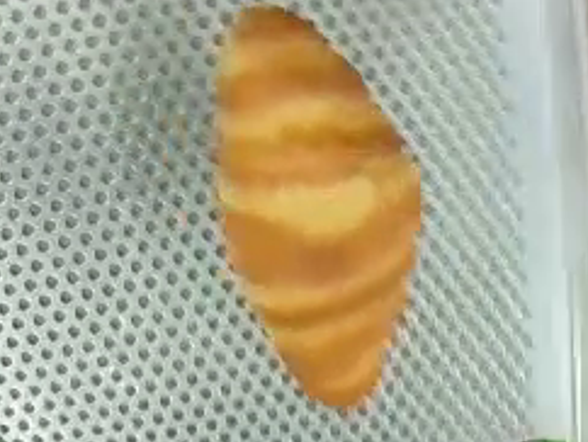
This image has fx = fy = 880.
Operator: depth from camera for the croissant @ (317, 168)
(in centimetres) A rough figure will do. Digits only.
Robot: 28
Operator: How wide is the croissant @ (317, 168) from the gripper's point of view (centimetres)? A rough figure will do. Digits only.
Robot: 7
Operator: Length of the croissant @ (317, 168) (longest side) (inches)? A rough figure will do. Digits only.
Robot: 5
